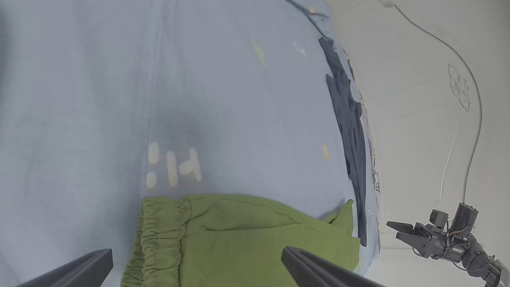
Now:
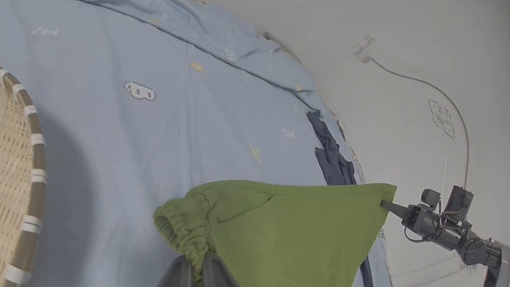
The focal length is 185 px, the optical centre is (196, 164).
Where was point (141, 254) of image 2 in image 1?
[66, 153]
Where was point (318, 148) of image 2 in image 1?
[329, 76]
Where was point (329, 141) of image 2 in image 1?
[341, 73]
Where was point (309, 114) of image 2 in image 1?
[321, 40]
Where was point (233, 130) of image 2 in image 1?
[231, 18]
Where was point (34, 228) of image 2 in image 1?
moved
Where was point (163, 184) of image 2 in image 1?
[116, 55]
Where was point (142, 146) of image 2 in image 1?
[92, 9]
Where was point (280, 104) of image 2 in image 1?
[291, 18]
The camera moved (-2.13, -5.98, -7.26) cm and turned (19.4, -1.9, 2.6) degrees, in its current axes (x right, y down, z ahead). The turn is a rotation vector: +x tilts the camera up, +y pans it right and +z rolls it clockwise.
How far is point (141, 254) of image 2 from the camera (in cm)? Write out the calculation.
Same point in image 1: (66, 153)
Lens distortion: too large to triangulate
Depth ≈ 17.0 cm
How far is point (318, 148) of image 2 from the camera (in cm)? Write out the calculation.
Same point in image 1: (329, 76)
Lens distortion: too large to triangulate
Depth ≈ 56.1 cm
